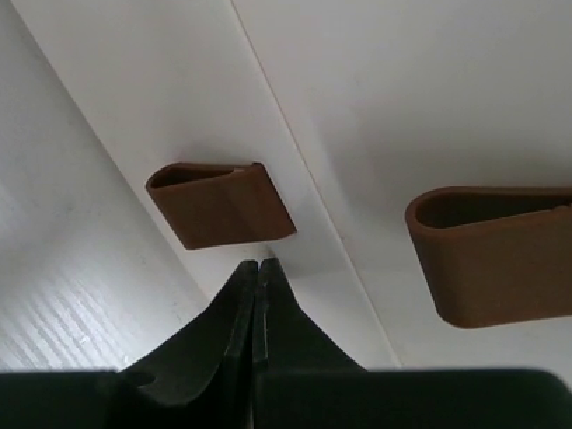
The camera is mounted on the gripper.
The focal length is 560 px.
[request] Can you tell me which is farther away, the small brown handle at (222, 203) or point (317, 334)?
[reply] The small brown handle at (222, 203) is farther.
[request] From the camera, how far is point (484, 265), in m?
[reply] Depth: 0.083 m.
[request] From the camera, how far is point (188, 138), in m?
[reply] Looks like 0.135 m.
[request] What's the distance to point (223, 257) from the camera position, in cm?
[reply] It's about 16.4 cm away.
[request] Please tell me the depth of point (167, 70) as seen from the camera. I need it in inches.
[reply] 4.9 in.
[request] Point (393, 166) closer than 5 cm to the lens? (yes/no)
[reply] No.
